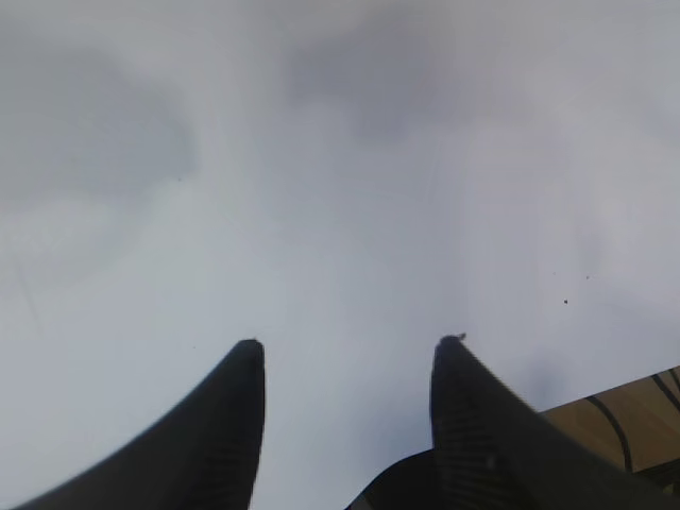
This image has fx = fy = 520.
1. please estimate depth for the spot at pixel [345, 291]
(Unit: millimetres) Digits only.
270
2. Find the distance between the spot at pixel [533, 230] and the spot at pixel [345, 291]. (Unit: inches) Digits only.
4.5
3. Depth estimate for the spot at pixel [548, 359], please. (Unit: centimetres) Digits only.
31.7
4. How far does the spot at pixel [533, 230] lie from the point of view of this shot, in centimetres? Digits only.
29.8
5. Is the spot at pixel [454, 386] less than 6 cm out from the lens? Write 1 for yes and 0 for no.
0
